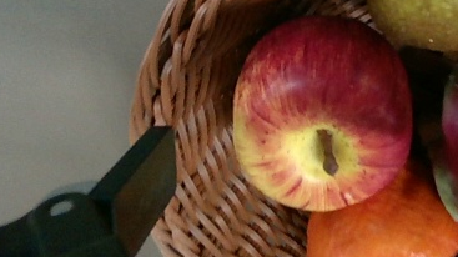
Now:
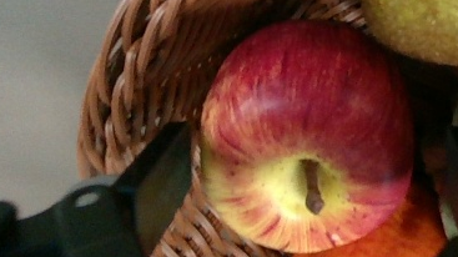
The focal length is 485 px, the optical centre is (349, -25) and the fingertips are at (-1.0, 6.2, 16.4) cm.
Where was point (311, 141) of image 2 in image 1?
[328, 113]
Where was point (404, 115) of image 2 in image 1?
[405, 92]
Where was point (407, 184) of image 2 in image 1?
[407, 151]
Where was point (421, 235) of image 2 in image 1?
[419, 197]
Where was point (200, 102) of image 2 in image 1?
[231, 85]
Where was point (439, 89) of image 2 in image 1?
[433, 74]
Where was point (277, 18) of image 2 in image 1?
[294, 14]
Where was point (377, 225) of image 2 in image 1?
[383, 185]
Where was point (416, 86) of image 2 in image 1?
[413, 74]
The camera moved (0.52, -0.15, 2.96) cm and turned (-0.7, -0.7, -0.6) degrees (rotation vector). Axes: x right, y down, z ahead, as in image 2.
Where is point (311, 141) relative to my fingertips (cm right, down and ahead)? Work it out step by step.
Same point in image 1: (328, 113)
Lens distortion: small
Without the rotation = (328, 113) rotated by (0.7, 0.7, 0.6) degrees = (333, 106)
Parallax in y = 106 − 141 = -35 px
Pixels from centre = 106 − (-25) = 131 px
Depth = (focal length × move down − pixels from centre × move ahead) ÷ parallax = (485 × (-0.15) − 131 × 2.96) ÷ (-35) = (-72.75 − 387.76) ÷ (-35) = -460.51 ÷ (-35) = 13.2 cm
Right of the camera = (x − centre x) × depth ÷ focal length = (311 − 349) × 13.2 ÷ 485 = -1.0 cm
Down from the camera = (y − centre y) × depth ÷ focal length = (141 − (-25)) × 13.2 ÷ 485 = 4.5 cm
Offset = (right, down, depth) − fingertips = (-1.0, 4.5, 13.2) − (-1.0, 6.2, 16.4) = (0.0, -1.7, -3.2) cm
Between the fingers? no
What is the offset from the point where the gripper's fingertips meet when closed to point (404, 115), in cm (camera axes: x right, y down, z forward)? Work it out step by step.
Same point in image 1: (405, 92)
Lens distortion: small
Without the rotation = (405, 92) rotated by (0.7, 0.7, 0.6) degrees = (410, 87)
Parallax in y = 87 − 115 = -28 px
Pixels from centre = 87 − (-25) = 112 px
Depth = (focal length × move down − pixels from centre × move ahead) ÷ parallax = (485 × (-0.15) − 112 × 2.96) ÷ (-28) = (-72.75 − 331.52) ÷ (-28) = -404.27 ÷ (-28) = 14.4 cm
Right of the camera = (x − centre x) × depth ÷ focal length = (404 − 349) × 14.4 ÷ 485 = 1.6 cm
Down from the camera = (y − centre y) × depth ÷ focal length = (115 − (-25)) × 14.4 ÷ 485 = 4.2 cm
Offset = (right, down, depth) − fingertips = (1.6, 4.2, 14.4) − (-1.0, 6.2, 16.4) = (2.6, -2.0, -2.0) cm
Between the fingers? no
